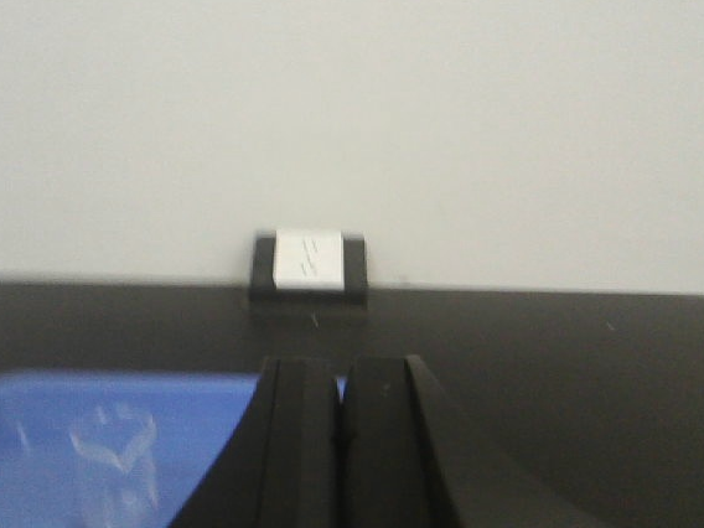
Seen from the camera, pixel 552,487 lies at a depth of 45.5 cm.
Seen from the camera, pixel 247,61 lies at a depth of 77.2 cm.
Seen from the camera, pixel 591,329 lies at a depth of 73.3 cm.
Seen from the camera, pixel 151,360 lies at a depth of 62.3 cm.
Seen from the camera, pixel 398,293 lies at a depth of 83.6 cm.
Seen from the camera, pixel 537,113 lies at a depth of 80.3 cm.
